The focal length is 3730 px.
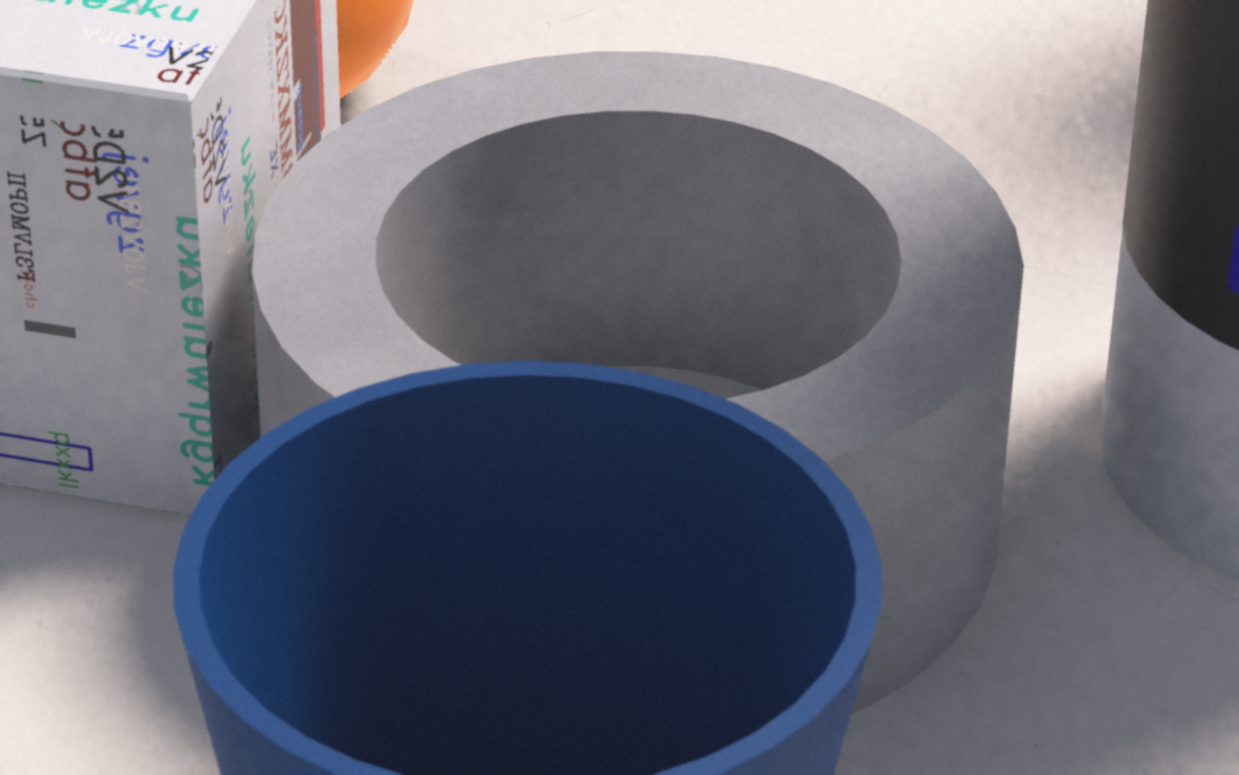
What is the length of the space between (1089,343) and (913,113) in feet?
0.24

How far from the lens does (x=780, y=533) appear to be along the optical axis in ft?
1.49

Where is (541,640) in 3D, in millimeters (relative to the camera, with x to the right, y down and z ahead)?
(-10, 32, 479)

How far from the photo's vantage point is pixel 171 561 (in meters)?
0.56

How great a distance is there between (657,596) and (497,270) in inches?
4.67

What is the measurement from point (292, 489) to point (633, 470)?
0.142 ft

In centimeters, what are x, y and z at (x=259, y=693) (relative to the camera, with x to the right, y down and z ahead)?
(-4.4, 3.7, 45.3)

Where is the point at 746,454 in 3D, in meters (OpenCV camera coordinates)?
(0.016, 0.008, 0.455)

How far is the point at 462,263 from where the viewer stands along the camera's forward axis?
573mm

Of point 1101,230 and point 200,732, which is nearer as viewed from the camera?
point 200,732

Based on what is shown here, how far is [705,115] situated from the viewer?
22.40 inches

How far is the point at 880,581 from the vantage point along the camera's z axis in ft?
1.41

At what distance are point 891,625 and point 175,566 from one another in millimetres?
131

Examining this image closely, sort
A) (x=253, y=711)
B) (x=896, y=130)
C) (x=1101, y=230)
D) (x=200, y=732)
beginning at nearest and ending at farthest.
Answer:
(x=253, y=711) → (x=200, y=732) → (x=896, y=130) → (x=1101, y=230)

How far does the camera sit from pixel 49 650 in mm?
540

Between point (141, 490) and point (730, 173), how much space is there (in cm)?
10.2

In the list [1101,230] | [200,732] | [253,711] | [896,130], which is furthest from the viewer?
[1101,230]

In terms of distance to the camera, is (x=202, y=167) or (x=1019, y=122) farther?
(x=1019, y=122)

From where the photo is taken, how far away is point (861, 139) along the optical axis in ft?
1.85

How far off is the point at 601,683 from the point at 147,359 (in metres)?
0.10

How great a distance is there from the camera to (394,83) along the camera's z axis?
0.67 meters

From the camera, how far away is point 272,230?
0.54 metres
